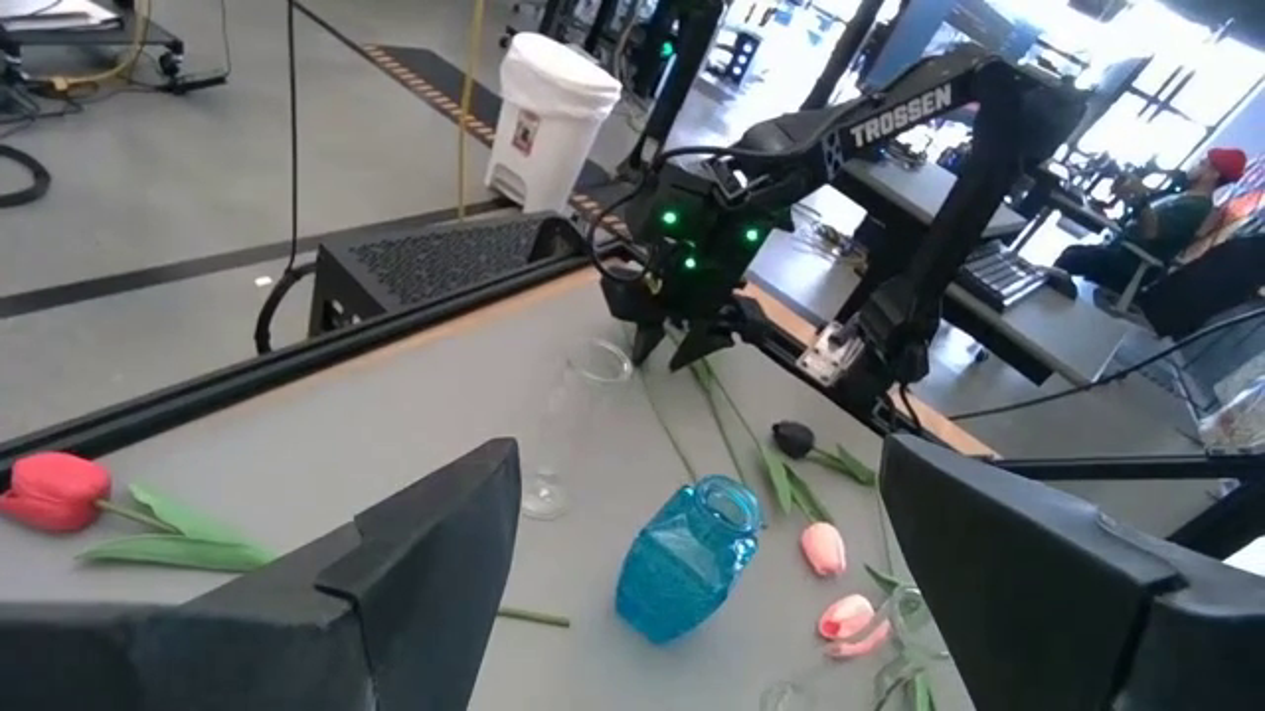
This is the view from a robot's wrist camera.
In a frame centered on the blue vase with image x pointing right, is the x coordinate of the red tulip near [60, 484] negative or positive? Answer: negative
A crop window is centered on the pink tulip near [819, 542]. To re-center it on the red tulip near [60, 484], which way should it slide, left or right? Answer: left
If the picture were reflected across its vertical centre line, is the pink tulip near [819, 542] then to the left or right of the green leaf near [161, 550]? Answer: left
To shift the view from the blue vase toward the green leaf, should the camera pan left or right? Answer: left
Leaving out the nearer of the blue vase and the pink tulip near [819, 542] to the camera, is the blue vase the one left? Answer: no
